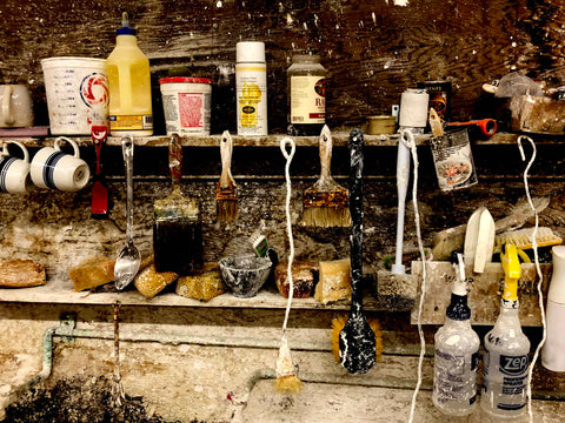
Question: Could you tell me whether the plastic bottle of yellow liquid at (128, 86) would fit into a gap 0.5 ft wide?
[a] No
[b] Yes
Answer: b

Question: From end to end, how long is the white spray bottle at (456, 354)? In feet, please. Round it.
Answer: 1 ft.

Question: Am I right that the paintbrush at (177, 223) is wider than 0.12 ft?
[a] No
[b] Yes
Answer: b

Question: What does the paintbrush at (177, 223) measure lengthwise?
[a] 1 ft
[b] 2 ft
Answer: a

